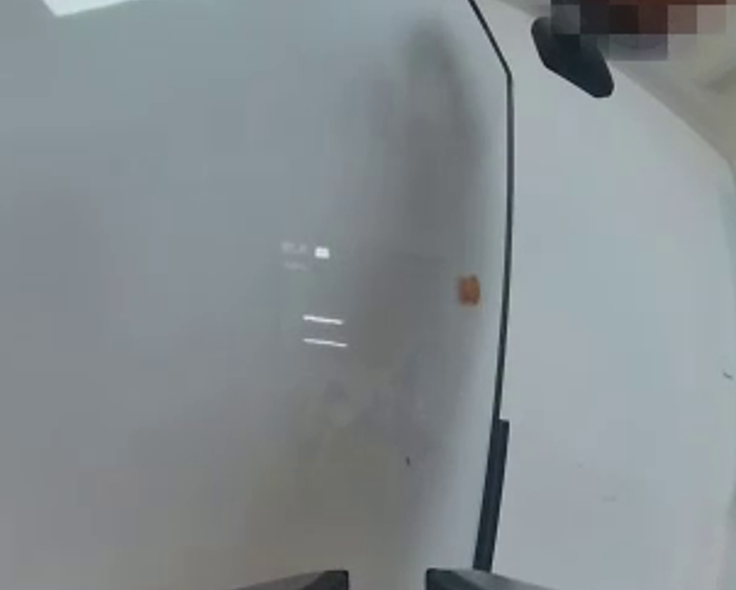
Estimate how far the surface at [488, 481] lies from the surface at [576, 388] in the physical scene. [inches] 18.6
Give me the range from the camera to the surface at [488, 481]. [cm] 38.2
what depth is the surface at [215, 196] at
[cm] 16.5
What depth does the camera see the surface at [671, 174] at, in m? 1.091
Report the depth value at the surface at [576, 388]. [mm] 727
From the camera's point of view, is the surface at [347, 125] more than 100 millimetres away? Yes
